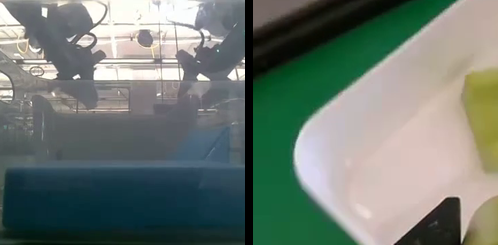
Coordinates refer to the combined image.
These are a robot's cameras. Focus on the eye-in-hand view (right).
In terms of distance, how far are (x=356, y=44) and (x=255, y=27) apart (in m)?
0.066

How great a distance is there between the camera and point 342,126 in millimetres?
201

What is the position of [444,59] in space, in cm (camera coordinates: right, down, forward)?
(4.2, -3.9, 23.0)

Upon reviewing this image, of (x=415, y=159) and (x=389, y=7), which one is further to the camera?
(x=389, y=7)

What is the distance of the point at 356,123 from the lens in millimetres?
210

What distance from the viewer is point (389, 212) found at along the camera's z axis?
234mm

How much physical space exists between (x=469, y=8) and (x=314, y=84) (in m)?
0.124

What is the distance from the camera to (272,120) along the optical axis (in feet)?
0.894

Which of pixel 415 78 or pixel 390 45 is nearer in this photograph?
pixel 415 78

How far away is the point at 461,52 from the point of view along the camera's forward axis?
0.240 m

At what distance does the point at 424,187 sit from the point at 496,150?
52 mm

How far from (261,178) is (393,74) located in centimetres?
11.3

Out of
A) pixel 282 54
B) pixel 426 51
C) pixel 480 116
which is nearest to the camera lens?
pixel 426 51

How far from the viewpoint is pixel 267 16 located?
0.295 metres

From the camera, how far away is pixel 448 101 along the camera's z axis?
0.261m

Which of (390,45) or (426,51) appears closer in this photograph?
(426,51)

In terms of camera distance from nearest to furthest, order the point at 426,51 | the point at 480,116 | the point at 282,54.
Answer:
the point at 426,51
the point at 480,116
the point at 282,54

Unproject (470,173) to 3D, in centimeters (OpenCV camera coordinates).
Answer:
(6.3, 3.3, 24.1)

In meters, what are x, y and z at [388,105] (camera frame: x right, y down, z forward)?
(0.008, -0.010, 0.220)

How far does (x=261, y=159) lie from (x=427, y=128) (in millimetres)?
107

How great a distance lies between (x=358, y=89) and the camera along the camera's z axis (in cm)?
19.0

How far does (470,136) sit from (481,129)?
14mm

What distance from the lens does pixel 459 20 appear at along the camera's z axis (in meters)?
0.209
